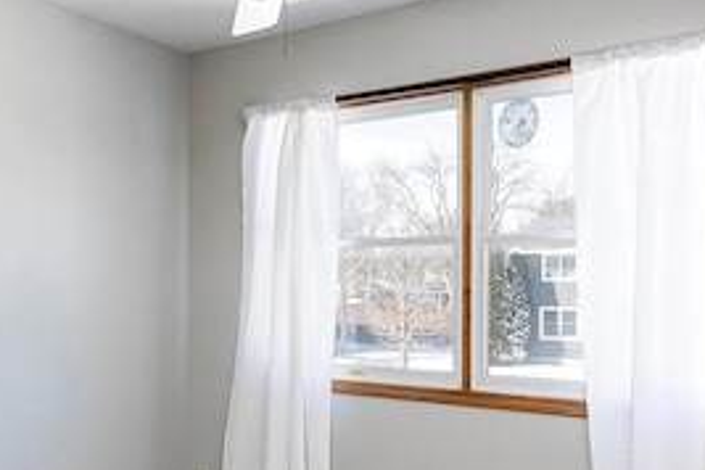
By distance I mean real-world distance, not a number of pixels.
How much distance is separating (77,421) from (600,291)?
2.07 meters

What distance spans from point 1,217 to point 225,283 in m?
1.22

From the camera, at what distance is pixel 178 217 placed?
157 inches

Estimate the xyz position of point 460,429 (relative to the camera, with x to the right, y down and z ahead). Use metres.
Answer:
(0.40, 0.77, 3.36)

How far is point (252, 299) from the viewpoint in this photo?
3.72 meters

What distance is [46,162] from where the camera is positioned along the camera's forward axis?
3218 millimetres

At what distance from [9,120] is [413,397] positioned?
1.94m

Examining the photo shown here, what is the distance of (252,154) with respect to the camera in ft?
12.5

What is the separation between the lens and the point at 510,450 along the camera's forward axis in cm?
326

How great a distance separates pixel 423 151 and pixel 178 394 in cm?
161

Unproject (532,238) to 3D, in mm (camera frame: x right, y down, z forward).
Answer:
(649, 27, 3353)

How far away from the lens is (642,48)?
3068mm

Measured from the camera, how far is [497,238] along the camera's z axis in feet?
11.2

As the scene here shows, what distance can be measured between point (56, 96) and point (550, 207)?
197 cm

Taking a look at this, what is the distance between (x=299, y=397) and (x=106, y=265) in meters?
1.01

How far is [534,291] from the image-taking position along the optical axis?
132 inches

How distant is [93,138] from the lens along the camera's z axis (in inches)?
137

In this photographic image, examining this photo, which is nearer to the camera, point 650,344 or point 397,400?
point 650,344

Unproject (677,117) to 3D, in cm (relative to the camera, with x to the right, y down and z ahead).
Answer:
(101, -36, 298)

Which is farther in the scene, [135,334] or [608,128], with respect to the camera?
[135,334]
